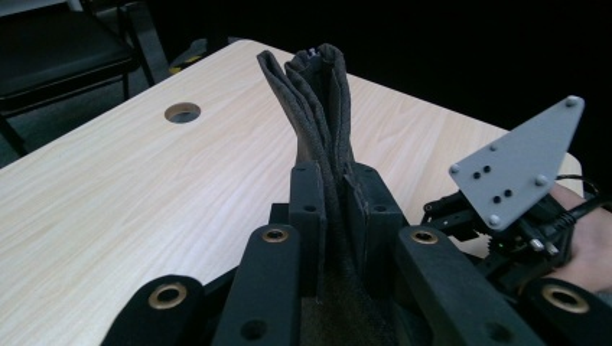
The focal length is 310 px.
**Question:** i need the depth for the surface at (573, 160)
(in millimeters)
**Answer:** Estimated at 419 mm.

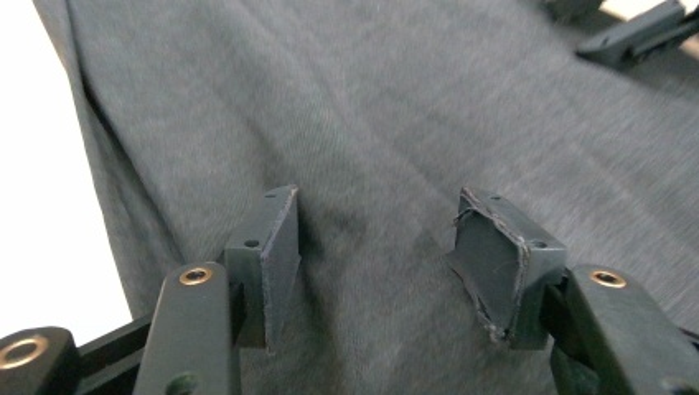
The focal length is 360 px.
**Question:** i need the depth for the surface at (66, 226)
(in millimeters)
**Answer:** Estimated at 122 mm.

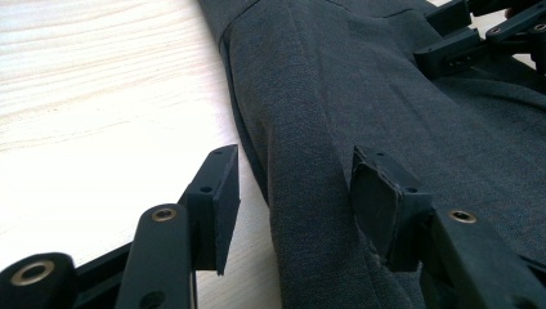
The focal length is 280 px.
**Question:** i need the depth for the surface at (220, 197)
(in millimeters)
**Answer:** Estimated at 77 mm.

